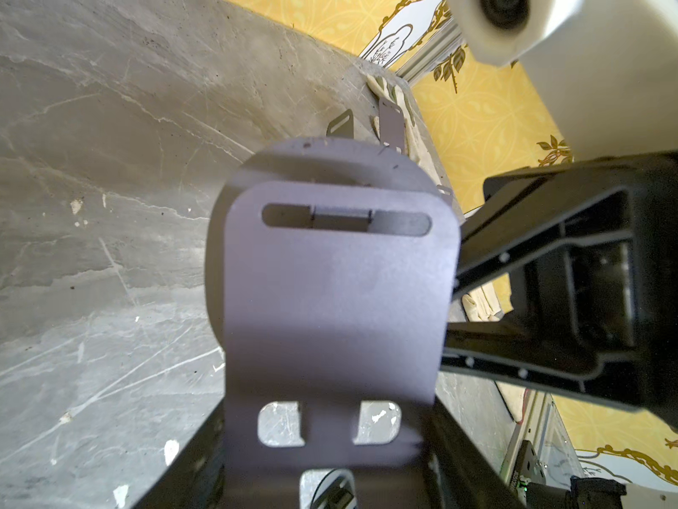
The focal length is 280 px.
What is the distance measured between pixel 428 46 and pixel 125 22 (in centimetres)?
63.6

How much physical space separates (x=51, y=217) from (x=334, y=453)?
8.78 inches

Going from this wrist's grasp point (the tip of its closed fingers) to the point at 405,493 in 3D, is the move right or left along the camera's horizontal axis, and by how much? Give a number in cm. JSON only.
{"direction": "right", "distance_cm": 2.3}

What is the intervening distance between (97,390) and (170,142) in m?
0.189

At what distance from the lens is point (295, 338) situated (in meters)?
0.071

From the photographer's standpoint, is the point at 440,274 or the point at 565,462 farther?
the point at 565,462

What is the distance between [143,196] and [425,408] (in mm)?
240

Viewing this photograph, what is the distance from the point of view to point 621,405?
0.294ft

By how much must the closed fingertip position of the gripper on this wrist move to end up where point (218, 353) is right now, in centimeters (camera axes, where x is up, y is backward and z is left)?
(-2.6, -12.6, 9.1)

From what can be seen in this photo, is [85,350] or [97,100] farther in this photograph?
[97,100]

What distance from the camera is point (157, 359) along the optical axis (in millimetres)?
193

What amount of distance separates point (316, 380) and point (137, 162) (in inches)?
9.39

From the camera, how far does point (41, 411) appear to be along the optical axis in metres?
0.150

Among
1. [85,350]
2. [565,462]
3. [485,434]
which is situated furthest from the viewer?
[565,462]

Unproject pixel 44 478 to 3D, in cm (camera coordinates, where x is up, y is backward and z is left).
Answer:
(-11.2, -14.5, 15.7)

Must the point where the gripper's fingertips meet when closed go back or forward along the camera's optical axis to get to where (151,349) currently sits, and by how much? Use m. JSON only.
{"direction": "forward", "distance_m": 0.096}

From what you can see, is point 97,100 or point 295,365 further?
point 97,100

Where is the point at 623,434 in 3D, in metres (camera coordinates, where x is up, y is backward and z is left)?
(-0.344, -0.626, -0.580)

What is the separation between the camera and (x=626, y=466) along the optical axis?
0.634m

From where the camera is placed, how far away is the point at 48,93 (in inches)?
7.53

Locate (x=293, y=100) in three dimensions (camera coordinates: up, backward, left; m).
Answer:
(0.197, -0.380, 0.063)

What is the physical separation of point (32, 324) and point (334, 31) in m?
0.575

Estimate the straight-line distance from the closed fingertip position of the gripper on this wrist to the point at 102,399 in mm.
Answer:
162

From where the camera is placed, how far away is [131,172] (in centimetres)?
21.5

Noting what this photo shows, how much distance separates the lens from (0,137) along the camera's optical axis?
0.168 metres

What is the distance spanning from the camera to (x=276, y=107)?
353 mm

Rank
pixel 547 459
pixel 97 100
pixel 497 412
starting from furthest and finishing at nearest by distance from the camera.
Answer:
pixel 547 459, pixel 497 412, pixel 97 100
